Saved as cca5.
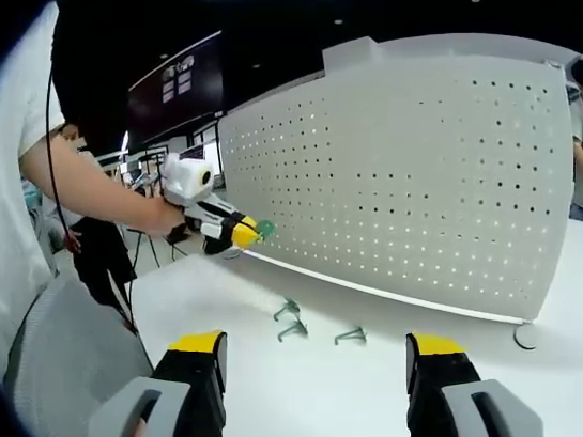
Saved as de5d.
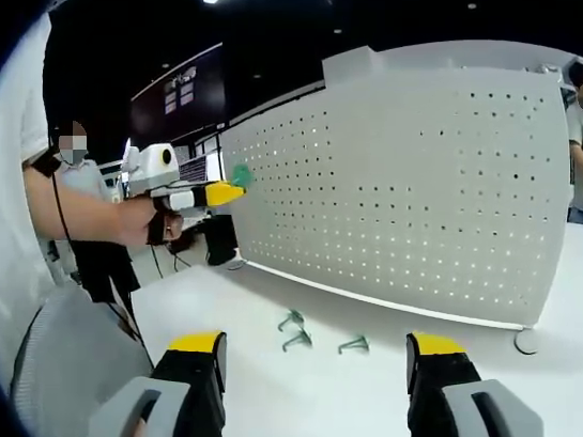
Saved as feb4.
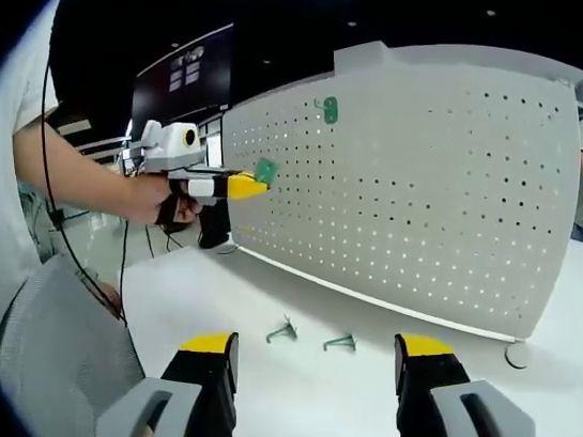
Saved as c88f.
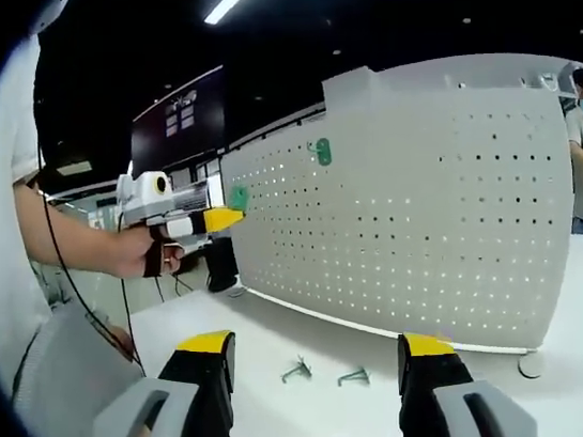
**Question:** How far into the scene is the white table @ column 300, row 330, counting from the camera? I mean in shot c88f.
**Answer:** 395 millimeters

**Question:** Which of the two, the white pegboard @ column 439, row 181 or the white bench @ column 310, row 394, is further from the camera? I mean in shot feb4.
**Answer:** The white pegboard

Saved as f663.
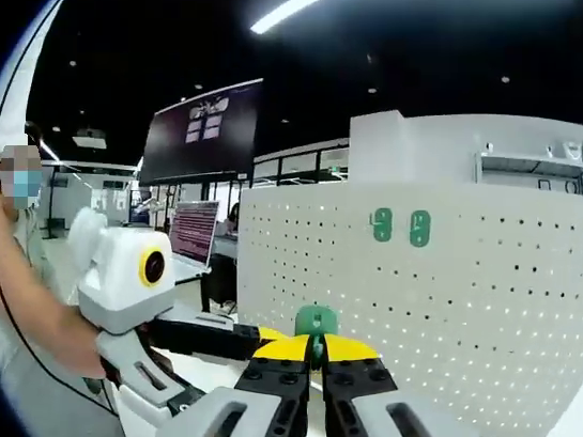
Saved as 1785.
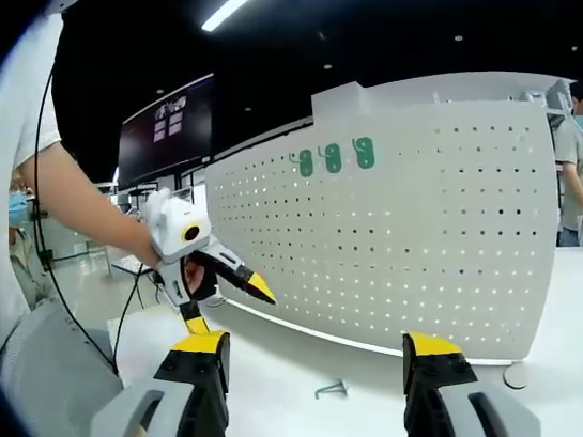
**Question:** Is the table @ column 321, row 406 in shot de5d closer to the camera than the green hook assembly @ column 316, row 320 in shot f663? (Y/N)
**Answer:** N

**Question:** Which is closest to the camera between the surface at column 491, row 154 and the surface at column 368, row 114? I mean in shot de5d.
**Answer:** The surface at column 491, row 154

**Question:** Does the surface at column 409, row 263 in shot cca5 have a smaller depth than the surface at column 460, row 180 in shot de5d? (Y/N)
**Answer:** N

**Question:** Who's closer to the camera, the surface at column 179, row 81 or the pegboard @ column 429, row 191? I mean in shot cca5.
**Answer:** The pegboard @ column 429, row 191

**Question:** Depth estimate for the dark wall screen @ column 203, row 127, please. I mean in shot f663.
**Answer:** 713 millimeters

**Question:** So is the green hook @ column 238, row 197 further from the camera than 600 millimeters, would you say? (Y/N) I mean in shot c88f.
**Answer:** N

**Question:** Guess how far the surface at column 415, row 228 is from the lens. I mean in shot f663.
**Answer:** 246 millimeters

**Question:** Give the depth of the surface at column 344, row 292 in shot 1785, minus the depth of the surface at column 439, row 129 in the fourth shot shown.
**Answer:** 116 millimeters

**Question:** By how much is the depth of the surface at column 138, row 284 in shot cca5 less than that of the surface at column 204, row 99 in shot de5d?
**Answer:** 184 millimeters

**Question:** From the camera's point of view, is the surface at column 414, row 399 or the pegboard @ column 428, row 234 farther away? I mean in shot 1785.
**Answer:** The pegboard @ column 428, row 234

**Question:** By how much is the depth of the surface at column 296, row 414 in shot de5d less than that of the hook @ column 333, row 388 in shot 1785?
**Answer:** 63 millimeters

